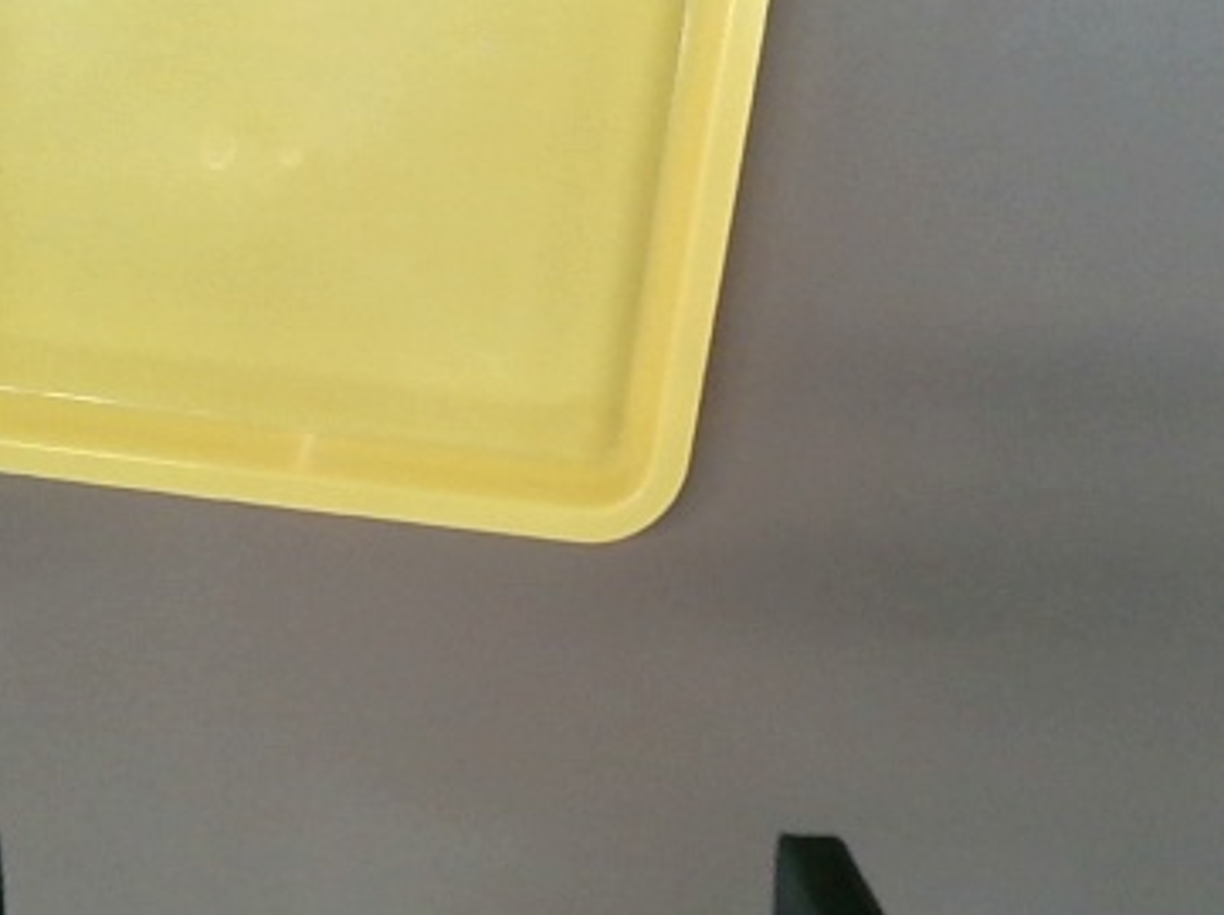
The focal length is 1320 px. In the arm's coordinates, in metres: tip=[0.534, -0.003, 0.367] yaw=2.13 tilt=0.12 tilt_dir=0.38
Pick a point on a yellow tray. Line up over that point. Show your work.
Yellow tray: pixel (289, 116)
Going straight down, the gripper lands at: (472, 317)
Gap right in the image ≈ -0.069 m
Gap up in the image ≈ 0.080 m
Image right, in the arm's axes = (cos(yaw), sin(yaw)) = (cos(2.13), sin(2.13)) = (-0.531, 0.848)
Image up, in the arm's axes = (-sin(yaw), cos(yaw)) = (-0.848, -0.531)
Move = gap right × image right + gap up × image up = -0.069 × (-0.531, 0.848) + 0.080 × (-0.848, -0.531) = (-0.031, -0.101) m
Goal = tip + move = (0.534, -0.003) + (-0.031, -0.101) = (0.503, -0.104) m
Length of the move = √((-0.031)² + (-0.101)²) = 0.106 m
Lined up before moving (within 0.02 m)? 0.106 ≥ 0.02, so no
